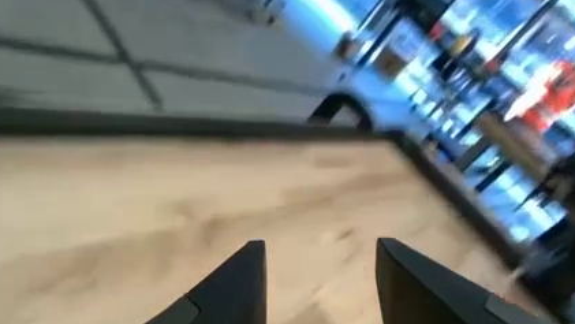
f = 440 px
[INFO] far object the spot at pixel x=448, y=44 vs the spot at pixel x=204, y=28: spot at pixel x=448, y=44
[INFO] estimated depth of the spot at pixel x=246, y=126 (meters): 0.50
[INFO] the spot at pixel x=114, y=43 depth value (meters): 2.26
[INFO] depth gap the spot at pixel x=530, y=55 vs the spot at pixel x=198, y=155 (meters): 3.95
[INFO] viewer distance to the spot at pixel x=481, y=174 (meters): 2.98
[INFO] the spot at pixel x=481, y=174 to the spot at pixel x=448, y=44 straight line (meters): 2.08
